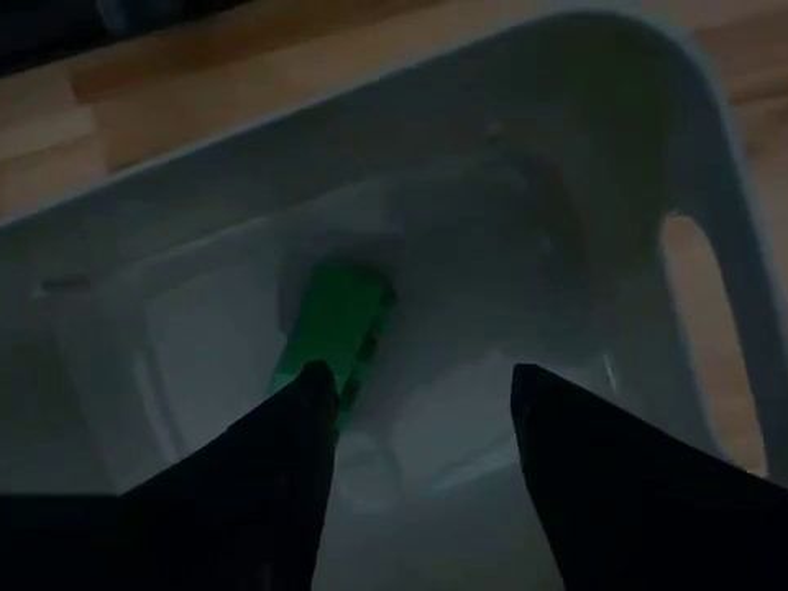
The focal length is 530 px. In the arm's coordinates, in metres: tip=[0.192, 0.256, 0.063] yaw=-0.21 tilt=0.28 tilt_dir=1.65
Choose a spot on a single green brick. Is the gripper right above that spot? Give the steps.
Single green brick: pixel (332, 325)
Going straight down, the gripper lands at: (431, 344)
Error right in the image: about -0.027 m
Error up in the image: about 0.010 m
Image right, in the arm's axes = (cos(yaw), sin(yaw)) = (cos(-0.21), sin(-0.21)) = (0.978, -0.208)
Image up, in the arm's axes = (-sin(yaw), cos(yaw)) = (0.208, 0.978)
Move = error right * image right + error up * image up = -0.027 * (0.978, -0.208) + 0.010 * (0.208, 0.978) = (-0.024, 0.015) m
New position = tip + move = (0.192, 0.256) + (-0.024, 0.015) = (0.168, 0.271) m
Length of the move = sqrt((-0.024)^2 + 0.015^2) = 0.028 m
Lined up (within 0.02 m)? 0.028 >= 0.02, so no
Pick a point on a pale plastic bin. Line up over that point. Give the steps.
Pale plastic bin: pixel (708, 196)
Going straight down, the gripper lands at: (431, 344)
Error right in the image: about 0.047 m
Error up in the image: about 0.039 m
Image right, in the arm's axes = (cos(yaw), sin(yaw)) = (cos(-0.21), sin(-0.21)) = (0.978, -0.208)
Image up, in the arm's axes = (-sin(yaw), cos(yaw)) = (0.208, 0.978)
Move = error right * image right + error up * image up = 0.047 * (0.978, -0.208) + 0.039 * (0.208, 0.978) = (0.054, 0.028) m
New position = tip + move = (0.192, 0.256) + (0.054, 0.028) = (0.246, 0.284) m
Length of the move = sqrt(0.054^2 + 0.028^2) = 0.061 m
Lined up before moving (within 0.02 m)? 0.061 >= 0.02, so no
